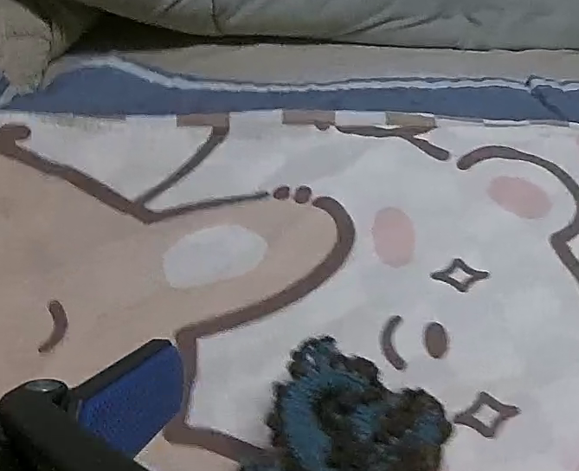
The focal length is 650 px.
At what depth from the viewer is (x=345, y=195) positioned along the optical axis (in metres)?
0.435

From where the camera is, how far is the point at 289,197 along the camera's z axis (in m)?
0.432

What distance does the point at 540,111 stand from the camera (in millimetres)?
542

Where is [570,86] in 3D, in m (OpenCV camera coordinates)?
(0.276, -0.148, 0.586)

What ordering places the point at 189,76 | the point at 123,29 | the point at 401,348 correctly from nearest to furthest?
1. the point at 401,348
2. the point at 189,76
3. the point at 123,29

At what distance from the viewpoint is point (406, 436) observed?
0.884 feet

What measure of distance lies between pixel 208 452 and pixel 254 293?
0.348ft

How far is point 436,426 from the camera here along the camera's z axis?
0.920 ft

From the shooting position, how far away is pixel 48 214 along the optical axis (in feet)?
1.362

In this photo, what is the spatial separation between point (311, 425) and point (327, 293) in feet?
0.385

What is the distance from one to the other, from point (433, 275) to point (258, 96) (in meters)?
0.224

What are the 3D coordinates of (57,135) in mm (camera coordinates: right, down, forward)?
(-171, -69, 447)

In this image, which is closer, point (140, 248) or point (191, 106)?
point (140, 248)

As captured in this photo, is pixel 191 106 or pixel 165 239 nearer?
pixel 165 239

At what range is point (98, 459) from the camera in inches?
3.14

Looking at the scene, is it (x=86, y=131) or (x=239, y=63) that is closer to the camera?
(x=86, y=131)

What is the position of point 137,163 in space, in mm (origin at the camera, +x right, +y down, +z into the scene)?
(-109, -50, 452)

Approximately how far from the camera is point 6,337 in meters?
0.352

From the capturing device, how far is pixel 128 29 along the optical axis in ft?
2.181

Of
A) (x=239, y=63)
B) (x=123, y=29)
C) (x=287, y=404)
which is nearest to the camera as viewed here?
(x=287, y=404)

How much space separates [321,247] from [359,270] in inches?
1.15

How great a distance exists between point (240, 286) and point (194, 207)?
0.244 feet

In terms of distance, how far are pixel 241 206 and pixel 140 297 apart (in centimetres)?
9.4
